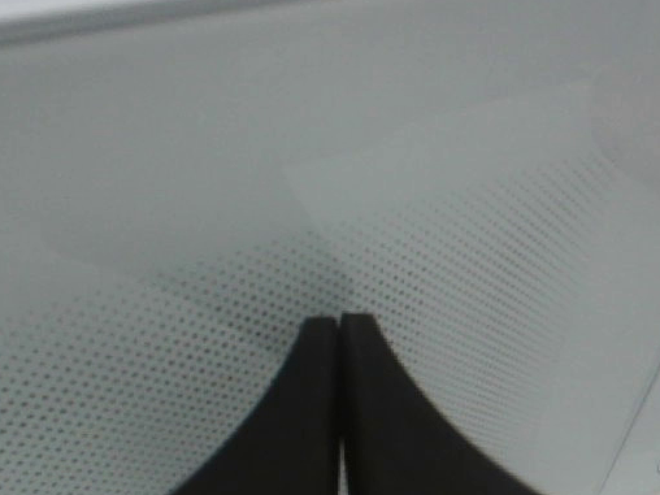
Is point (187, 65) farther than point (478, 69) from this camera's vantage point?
No

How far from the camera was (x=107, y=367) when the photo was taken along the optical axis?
0.116 meters

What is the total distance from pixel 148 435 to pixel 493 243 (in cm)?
8.3

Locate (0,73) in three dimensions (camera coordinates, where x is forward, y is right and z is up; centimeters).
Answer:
(8.7, -4.5, 2.4)

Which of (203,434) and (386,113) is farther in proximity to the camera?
(203,434)

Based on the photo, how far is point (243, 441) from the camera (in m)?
0.080

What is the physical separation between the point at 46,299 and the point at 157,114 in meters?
0.035

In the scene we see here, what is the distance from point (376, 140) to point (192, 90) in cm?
3.5

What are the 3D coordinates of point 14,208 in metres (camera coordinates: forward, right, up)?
(0.096, -0.046, 0.006)

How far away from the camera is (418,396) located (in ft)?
0.291

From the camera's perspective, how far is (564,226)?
0.155 meters

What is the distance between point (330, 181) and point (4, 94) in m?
0.054

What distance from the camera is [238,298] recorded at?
12.1cm

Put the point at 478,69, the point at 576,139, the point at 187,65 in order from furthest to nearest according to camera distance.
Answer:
the point at 576,139, the point at 478,69, the point at 187,65

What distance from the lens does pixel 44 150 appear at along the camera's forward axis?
94 millimetres

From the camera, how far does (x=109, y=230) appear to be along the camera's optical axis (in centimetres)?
10.4

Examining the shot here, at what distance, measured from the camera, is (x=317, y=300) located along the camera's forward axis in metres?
0.130

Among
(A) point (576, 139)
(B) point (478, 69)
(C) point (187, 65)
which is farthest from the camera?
(A) point (576, 139)

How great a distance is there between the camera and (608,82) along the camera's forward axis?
0.135m

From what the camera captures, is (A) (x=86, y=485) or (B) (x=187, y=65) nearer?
(B) (x=187, y=65)

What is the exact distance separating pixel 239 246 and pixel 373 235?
0.028 metres

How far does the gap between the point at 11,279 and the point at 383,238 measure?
0.067 m

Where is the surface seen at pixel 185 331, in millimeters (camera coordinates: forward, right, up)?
(120, -27, -15)
